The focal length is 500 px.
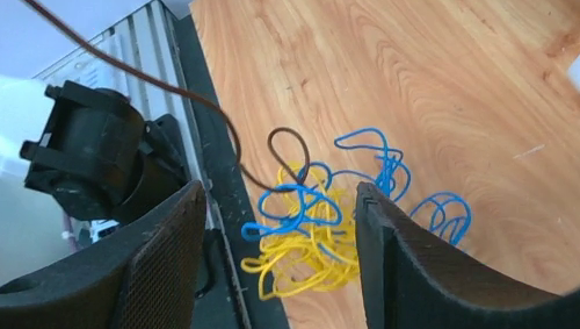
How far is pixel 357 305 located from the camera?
0.359 metres

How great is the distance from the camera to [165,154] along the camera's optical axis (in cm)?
47.7

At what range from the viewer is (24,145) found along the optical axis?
33.5 centimetres

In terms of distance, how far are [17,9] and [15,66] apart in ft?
0.303

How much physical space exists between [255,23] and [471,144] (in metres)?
0.280

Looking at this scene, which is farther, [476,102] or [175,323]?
[476,102]

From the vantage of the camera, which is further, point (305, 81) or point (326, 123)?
point (305, 81)

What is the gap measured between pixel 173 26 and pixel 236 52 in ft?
0.508

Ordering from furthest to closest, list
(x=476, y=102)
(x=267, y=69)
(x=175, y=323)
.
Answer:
(x=267, y=69)
(x=476, y=102)
(x=175, y=323)

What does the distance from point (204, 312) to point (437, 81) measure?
26.7 centimetres

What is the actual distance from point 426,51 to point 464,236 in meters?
0.170

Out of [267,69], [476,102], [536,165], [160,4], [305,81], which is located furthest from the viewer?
[160,4]

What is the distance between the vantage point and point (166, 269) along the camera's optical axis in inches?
4.12

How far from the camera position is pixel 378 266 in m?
0.101

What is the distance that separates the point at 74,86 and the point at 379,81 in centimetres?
24.8

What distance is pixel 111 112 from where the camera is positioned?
0.371 m

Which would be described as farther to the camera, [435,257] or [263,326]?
[263,326]

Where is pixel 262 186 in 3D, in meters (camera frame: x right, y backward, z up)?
(-0.024, -0.444, -0.019)

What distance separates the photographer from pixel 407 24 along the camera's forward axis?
0.451 meters

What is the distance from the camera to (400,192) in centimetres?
37.2

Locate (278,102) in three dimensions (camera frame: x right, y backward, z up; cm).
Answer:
(-1.0, -47.6, 5.9)

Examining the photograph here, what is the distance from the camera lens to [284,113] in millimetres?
467

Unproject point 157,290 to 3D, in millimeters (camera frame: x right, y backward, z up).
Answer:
(-25, -98, -24)
